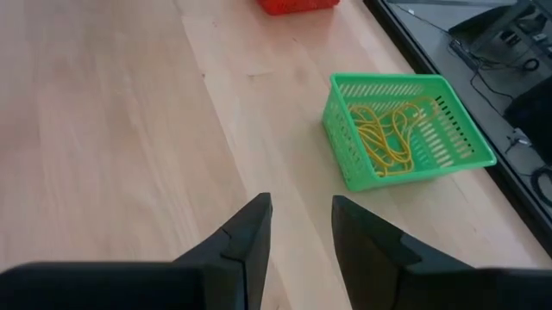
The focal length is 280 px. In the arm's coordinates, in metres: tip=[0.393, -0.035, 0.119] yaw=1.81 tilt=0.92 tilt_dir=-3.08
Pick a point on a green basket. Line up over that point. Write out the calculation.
Green basket: at (405, 129)
Going straight down, the gripper lands at: (254, 263)
Gap right in the image ≈ 0.176 m
Gap up in the image ≈ 0.160 m
Image right, in the arm's axes = (cos(yaw), sin(yaw)) = (cos(1.81), sin(1.81)) = (-0.237, 0.972)
Image up, in the arm's axes = (-sin(yaw), cos(yaw)) = (-0.972, -0.237)
Move = gap right × image right + gap up × image up = 0.176 × (-0.237, 0.972) + 0.160 × (-0.972, -0.237) = (-0.197, 0.133) m
Goal = tip + move = (0.393, -0.035) + (-0.197, 0.133) = (0.196, 0.098) m
Distance to move = √((-0.197)² + 0.133²) = 0.238 m
Lined up already (within 0.02 m)? 0.238 ≥ 0.02, so no
